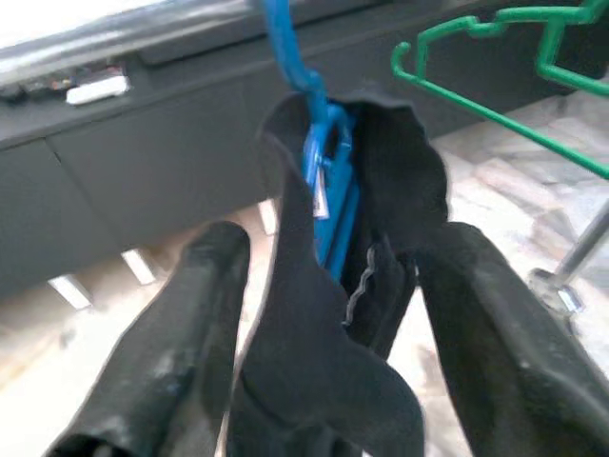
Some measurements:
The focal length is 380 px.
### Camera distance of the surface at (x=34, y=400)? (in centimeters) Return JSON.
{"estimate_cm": 76.5}

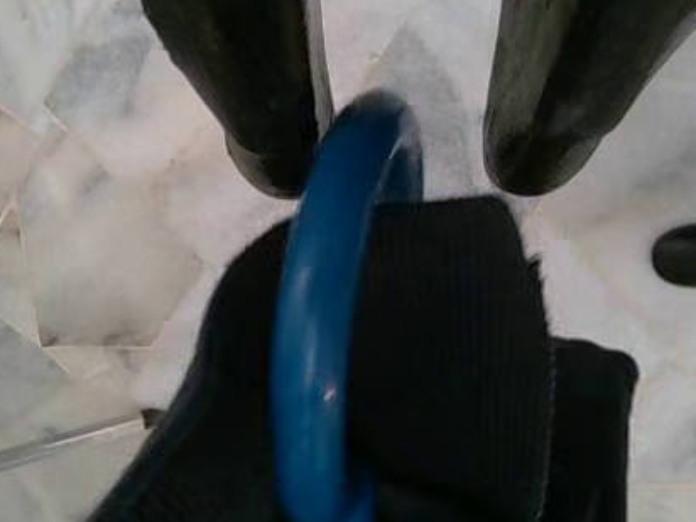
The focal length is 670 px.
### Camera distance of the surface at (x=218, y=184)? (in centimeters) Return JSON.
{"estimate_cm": 78.2}

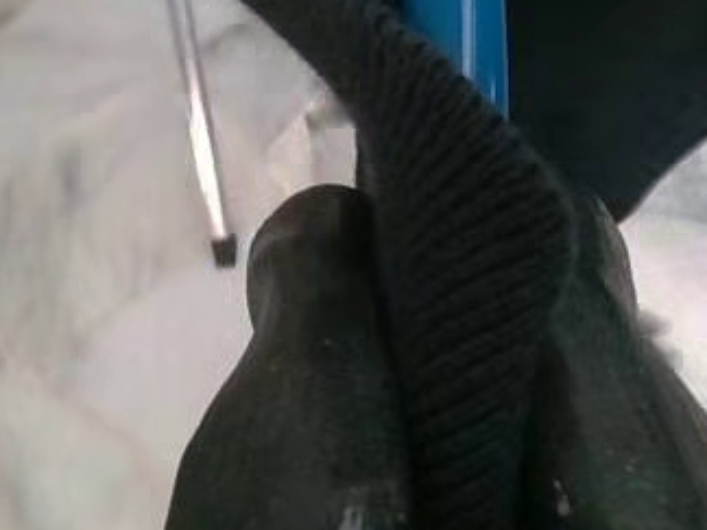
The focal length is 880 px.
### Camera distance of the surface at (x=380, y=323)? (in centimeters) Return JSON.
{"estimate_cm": 6.6}

